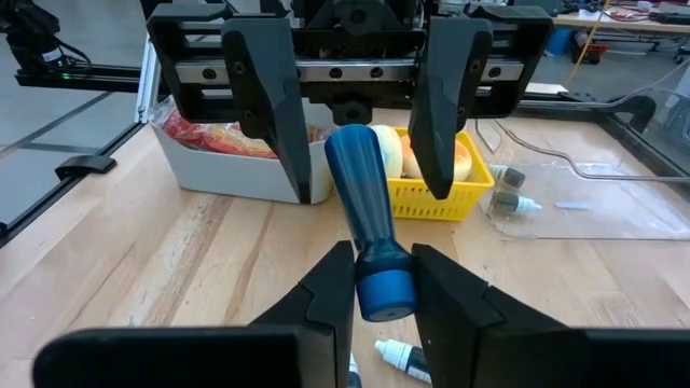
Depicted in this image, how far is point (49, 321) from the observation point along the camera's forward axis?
25.9 centimetres

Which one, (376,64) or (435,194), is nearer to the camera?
(435,194)

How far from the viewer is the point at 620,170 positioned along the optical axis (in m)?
0.465

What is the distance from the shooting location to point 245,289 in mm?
290

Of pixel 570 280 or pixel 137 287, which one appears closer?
pixel 137 287

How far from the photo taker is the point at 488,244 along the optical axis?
1.134 ft

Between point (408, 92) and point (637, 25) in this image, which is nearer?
point (408, 92)

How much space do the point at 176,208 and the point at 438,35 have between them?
1.065 ft

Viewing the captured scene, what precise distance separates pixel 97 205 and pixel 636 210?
60.1 centimetres

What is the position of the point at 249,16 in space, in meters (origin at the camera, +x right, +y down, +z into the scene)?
(-0.041, -0.076, 0.147)

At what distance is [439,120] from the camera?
5.21 inches

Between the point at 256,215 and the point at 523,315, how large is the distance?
0.329 metres

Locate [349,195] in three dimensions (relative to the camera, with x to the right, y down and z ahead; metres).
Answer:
(0.001, 0.000, 0.109)

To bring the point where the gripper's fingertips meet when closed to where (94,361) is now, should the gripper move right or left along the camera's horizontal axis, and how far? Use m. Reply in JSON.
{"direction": "left", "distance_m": 0.037}

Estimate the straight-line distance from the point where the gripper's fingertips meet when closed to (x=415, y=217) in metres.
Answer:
0.264

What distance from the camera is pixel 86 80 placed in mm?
610

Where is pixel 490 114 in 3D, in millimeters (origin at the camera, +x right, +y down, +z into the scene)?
(81, -46, 196)

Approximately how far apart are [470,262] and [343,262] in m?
0.268

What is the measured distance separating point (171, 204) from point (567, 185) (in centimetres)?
46.9

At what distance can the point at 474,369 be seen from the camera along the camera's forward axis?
0.061 m

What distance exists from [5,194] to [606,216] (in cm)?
228.9

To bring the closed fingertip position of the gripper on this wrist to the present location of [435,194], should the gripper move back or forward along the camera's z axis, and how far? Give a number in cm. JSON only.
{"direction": "forward", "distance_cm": 2.0}

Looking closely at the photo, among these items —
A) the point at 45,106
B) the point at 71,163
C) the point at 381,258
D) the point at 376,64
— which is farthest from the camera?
the point at 45,106

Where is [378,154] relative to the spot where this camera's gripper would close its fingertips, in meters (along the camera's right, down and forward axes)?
(0.000, -0.032, 0.006)

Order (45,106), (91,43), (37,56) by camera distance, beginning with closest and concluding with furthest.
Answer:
(37,56) → (45,106) → (91,43)

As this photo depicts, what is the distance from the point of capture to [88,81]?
2.000 feet

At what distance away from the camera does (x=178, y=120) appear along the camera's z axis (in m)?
0.357
